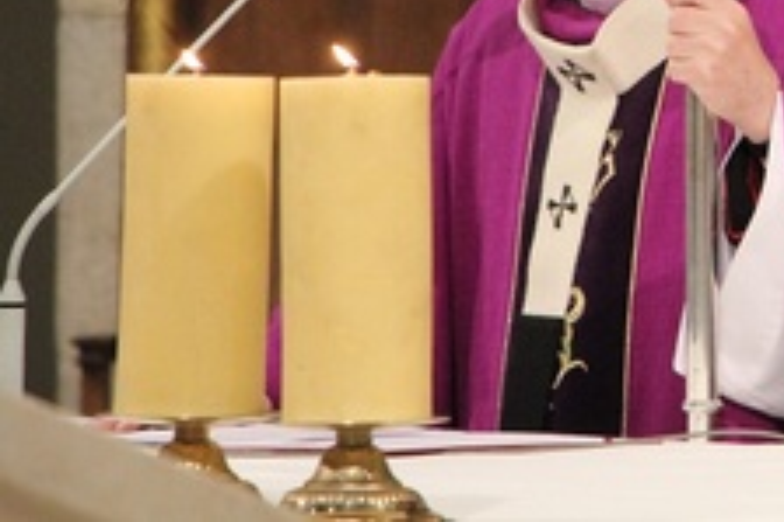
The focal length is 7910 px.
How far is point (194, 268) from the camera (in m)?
5.720
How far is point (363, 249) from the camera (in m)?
5.545
